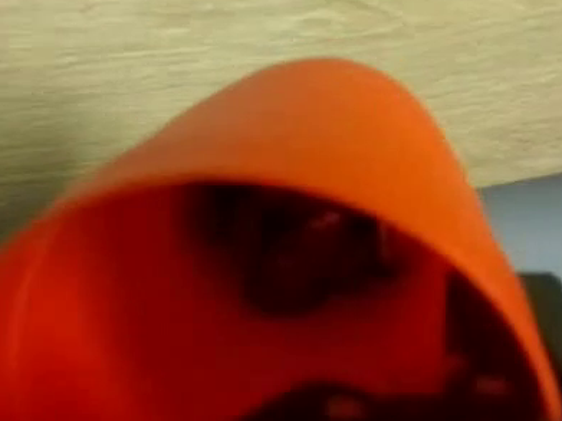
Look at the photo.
Between the spot at pixel column 140, row 92 and the spot at pixel column 273, row 377, the more distant from the lens is the spot at pixel column 140, row 92.
Judging by eye, the spot at pixel column 166, row 79 is 371 millimeters from the camera.
Between the spot at pixel column 456, row 141 and the spot at pixel column 26, row 176, the one that lies farther from the camera is the spot at pixel column 456, row 141.
The spot at pixel column 105, row 140 is at a depth of 371 millimeters.
The range from the camera to the spot at pixel column 381, row 38 is 413 millimeters.
The spot at pixel column 105, row 140 lies at a distance from the spot at pixel column 26, row 176 of about 30 millimeters.
The distance from the spot at pixel column 381, row 38 to the spot at pixel column 273, row 377 is 235 millimeters.
